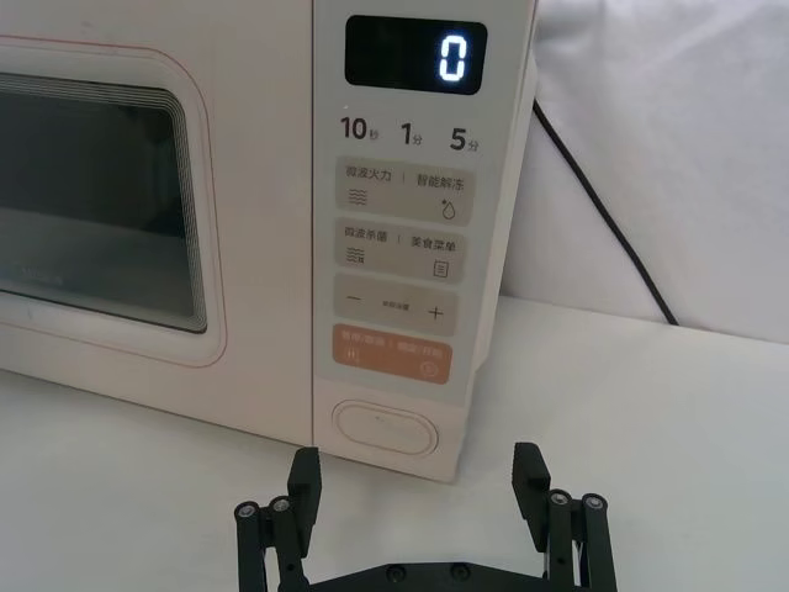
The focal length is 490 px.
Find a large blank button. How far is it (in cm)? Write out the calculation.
Location: (385, 429)
Endpoints: (333, 415), (436, 440)
Span in pixels = √((436 - 333)² + (440 - 415)²) = 106 px
Actual span ≈ 5.5 cm
Depth = focal length · actual span / span in pixels = 490 · 5.5 / 106 = 25.4 cm
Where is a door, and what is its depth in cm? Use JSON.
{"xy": [248, 185], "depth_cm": 21.5}
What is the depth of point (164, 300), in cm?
26.0
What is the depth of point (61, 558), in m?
0.219
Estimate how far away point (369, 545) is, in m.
0.238
